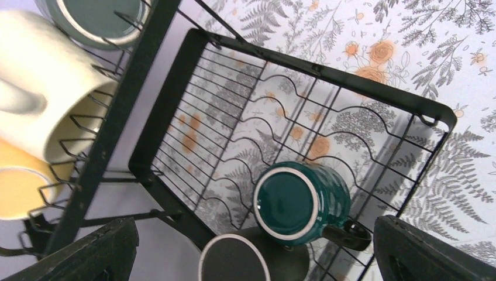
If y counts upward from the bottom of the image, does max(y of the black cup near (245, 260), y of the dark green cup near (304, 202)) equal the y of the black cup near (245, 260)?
no

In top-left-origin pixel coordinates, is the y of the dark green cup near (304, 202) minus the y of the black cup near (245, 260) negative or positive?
negative

